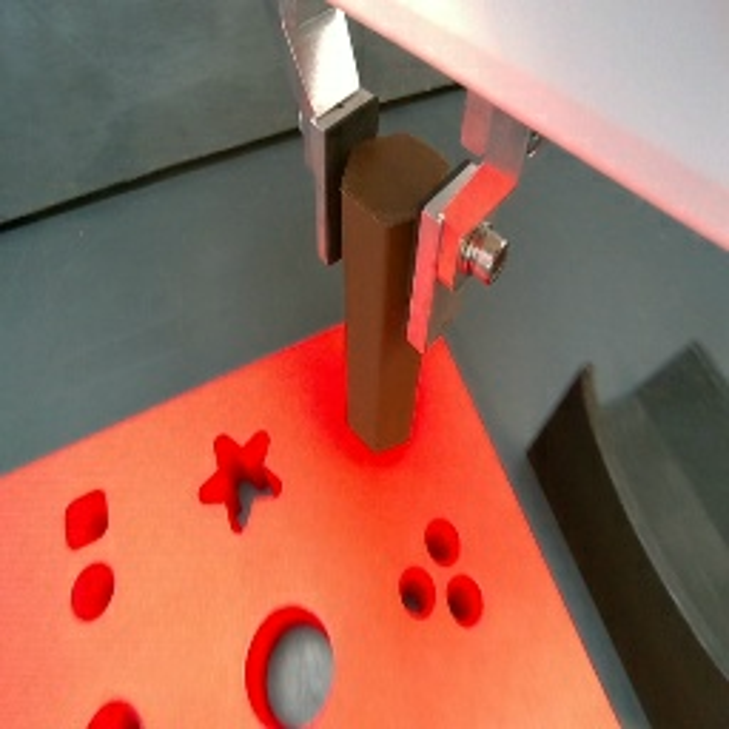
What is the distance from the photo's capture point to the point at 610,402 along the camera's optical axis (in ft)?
0.914

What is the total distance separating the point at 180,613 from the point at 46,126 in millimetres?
288

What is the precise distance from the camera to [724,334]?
29.8 cm

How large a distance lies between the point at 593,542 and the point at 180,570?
0.197 m

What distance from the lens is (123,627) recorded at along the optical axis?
0.593ft

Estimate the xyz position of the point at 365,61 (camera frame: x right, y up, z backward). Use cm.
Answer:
(0.8, 18.8, -36.2)

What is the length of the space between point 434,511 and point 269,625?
3.19 inches

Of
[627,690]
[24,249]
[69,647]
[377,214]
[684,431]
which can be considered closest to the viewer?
[377,214]

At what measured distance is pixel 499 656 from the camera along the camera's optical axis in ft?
0.586

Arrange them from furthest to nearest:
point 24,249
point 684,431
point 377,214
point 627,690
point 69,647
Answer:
point 24,249 → point 684,431 → point 627,690 → point 69,647 → point 377,214

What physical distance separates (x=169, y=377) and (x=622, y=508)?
0.255 meters

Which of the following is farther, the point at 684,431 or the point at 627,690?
the point at 684,431

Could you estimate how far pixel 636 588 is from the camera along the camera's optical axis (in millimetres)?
199

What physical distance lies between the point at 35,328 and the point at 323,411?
0.215 metres

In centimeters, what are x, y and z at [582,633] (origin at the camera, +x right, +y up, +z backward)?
(11.7, -10.3, -22.8)

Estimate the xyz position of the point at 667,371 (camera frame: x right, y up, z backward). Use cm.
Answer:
(18.5, -0.2, -26.2)

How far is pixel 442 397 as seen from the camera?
22.3 cm

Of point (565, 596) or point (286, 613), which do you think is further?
point (565, 596)

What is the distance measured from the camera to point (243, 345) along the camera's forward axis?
0.956 feet

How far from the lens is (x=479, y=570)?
0.627 ft

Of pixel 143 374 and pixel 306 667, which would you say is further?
pixel 143 374

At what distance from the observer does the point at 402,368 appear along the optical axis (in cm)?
16.6

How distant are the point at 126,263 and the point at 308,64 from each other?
0.802 ft
